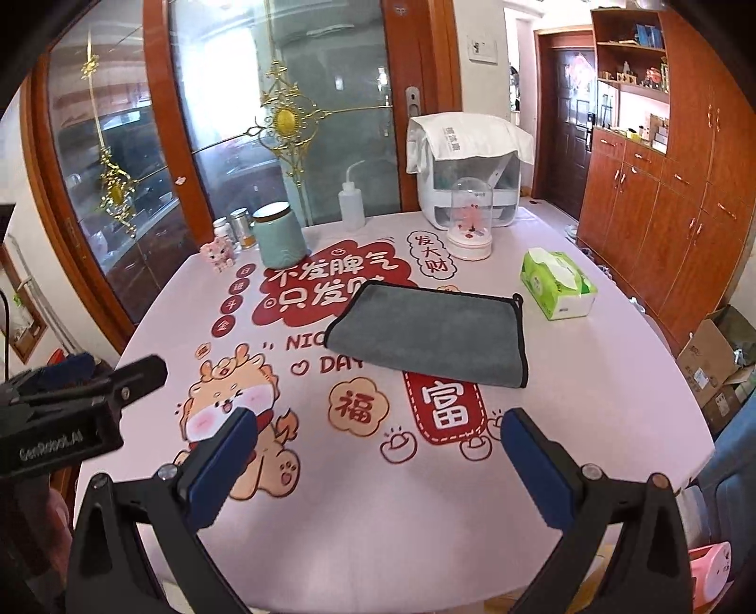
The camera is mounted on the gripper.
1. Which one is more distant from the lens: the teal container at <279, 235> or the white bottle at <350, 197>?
white bottle
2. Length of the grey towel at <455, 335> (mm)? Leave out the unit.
305
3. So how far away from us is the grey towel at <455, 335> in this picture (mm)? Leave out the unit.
436
